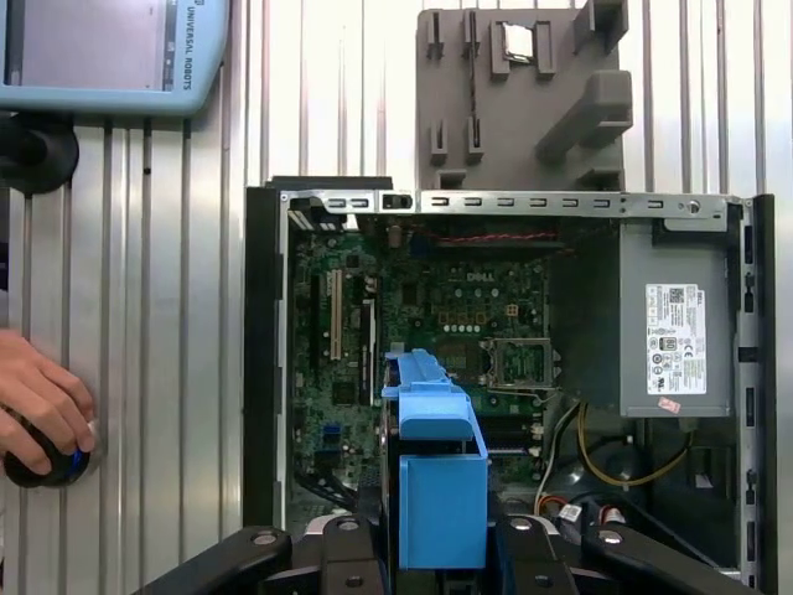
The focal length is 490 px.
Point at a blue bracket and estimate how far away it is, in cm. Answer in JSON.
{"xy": [441, 486], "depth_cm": 11.5}
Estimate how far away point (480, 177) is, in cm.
49.8
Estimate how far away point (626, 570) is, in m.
0.101
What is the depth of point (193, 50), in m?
0.465
